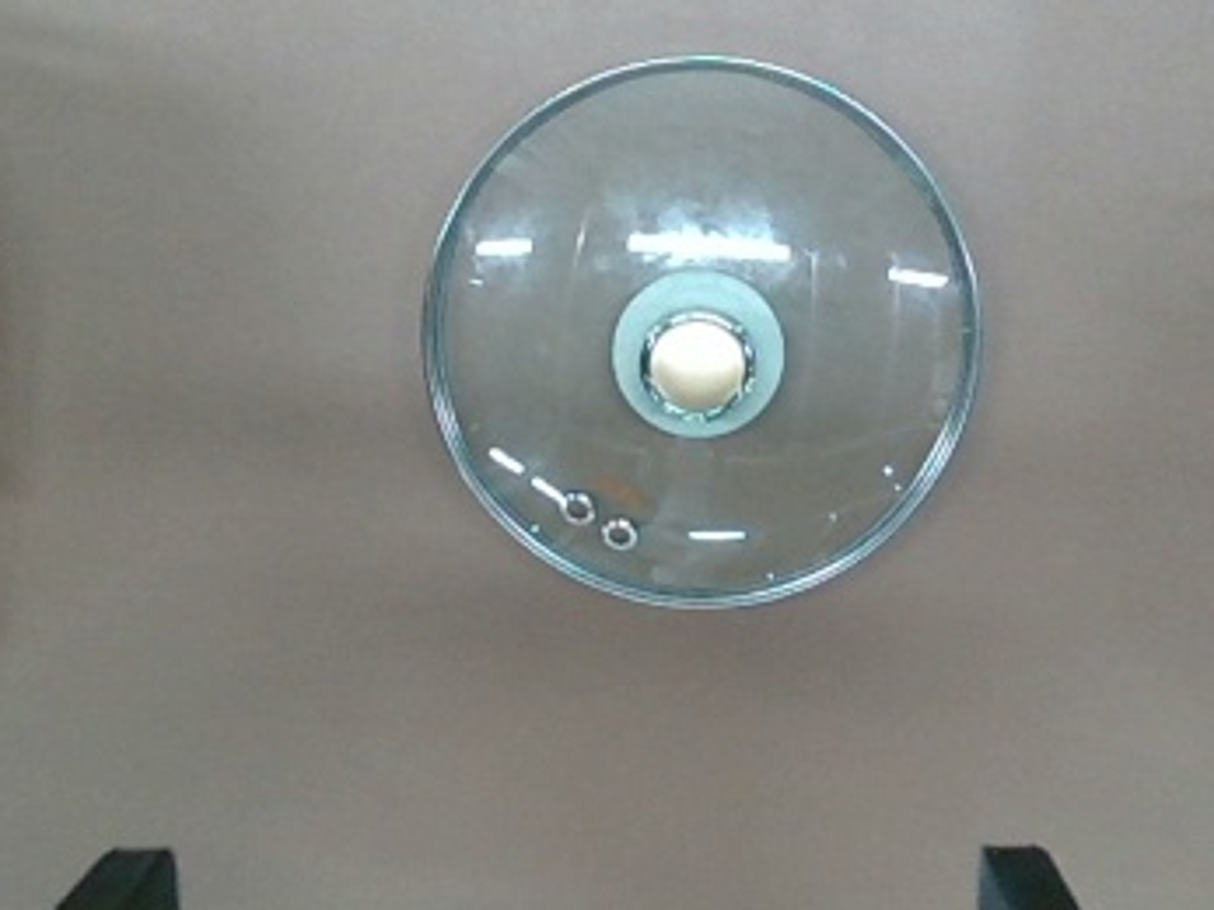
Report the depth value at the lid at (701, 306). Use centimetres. About 55.2 cm
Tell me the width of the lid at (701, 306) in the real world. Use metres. About 0.237 m
